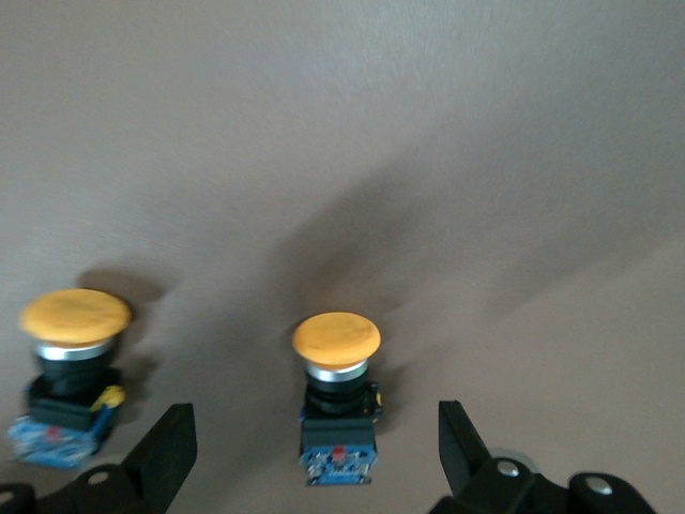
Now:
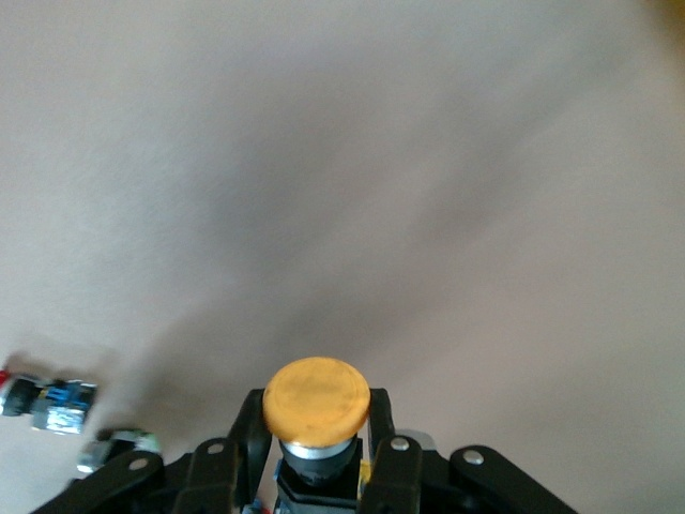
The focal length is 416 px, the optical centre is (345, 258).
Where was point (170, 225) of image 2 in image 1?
[129, 49]
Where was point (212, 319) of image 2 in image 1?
[163, 249]
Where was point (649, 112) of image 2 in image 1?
out of view
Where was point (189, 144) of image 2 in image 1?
out of view
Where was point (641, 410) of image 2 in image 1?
out of view
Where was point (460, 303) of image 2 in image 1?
[563, 257]
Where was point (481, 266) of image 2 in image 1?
[602, 188]
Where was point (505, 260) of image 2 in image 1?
[638, 182]
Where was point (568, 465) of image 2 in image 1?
out of view
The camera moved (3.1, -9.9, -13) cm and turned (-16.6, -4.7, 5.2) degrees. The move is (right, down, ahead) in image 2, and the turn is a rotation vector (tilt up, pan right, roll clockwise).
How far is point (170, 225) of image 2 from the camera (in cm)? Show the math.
In image 1: (129, 49)
Lens distortion: small
Corrected for the turn = (129, 49) rotated by (16.6, 4.7, -5.2) degrees = (105, -93)
Disparity in y = -93 - 225 = -318 px
Pixels from centre = -93 - 258 = -351 px
Depth = (focal length * move down - pixels from centre * move ahead) / disparity = (416 * (-9.9) - (-351) * (-13)) / (-318) = (-4118.4 - 4563) / (-318) = -8681.4 / (-318) = 27.3 cm
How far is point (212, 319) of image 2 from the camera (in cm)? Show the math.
In image 1: (163, 249)
Lens distortion: small
Corrected for the turn = (163, 249) rotated by (16.6, 4.7, -5.2) degrees = (190, 142)
Disparity in y = 142 - 319 = -177 px
Pixels from centre = 142 - 258 = -116 px
Depth = (focal length * move down - pixels from centre * move ahead) / disparity = (416 * (-9.9) - (-116) * (-13)) / (-177) = (-4118.4 - 1508) / (-177) = -5626.4 / (-177) = 31.8 cm
